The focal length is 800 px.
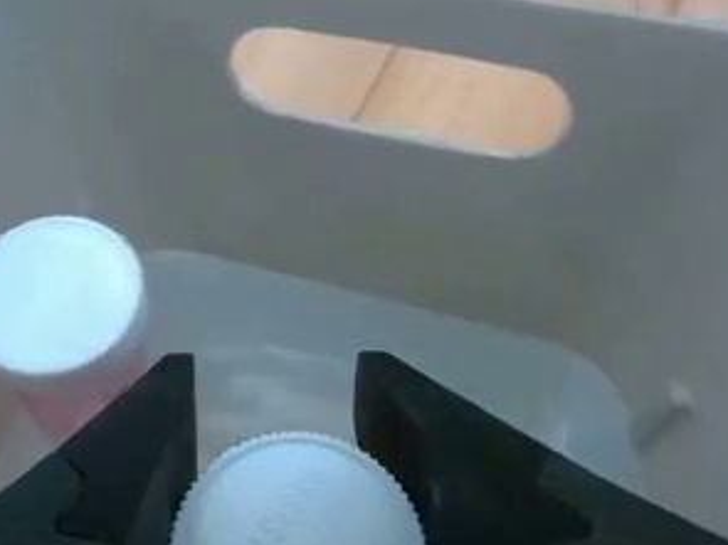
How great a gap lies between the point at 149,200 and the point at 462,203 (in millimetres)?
69

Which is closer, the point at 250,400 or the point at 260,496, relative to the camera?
the point at 260,496

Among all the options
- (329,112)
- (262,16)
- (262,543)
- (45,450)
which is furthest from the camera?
(329,112)

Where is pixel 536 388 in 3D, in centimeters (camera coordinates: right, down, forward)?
(3.6, 2.5, 18.2)

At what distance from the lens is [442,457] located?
79 millimetres

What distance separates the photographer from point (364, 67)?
0.785 ft

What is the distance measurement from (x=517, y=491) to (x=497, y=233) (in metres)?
0.10

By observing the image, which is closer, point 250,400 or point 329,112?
point 250,400

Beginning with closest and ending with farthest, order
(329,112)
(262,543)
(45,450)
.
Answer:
(262,543) < (45,450) < (329,112)

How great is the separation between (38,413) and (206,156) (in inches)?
2.72

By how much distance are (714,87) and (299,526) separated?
0.09 meters

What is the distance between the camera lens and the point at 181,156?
0.17 meters

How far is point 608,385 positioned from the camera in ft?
0.60

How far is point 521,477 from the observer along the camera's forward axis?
0.07 metres

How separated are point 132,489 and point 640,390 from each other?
0.13 meters

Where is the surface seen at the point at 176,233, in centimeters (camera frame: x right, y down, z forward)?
(-4.5, -0.9, 18.6)

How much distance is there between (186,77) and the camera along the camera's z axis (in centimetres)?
15.1

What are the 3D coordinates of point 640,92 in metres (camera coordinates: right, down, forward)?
(0.042, -0.028, 0.134)

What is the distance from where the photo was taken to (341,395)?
0.18m

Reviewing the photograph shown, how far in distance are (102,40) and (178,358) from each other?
0.236ft

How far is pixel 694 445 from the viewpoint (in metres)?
0.15

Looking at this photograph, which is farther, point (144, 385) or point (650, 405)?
point (650, 405)

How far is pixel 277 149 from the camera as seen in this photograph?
162 mm
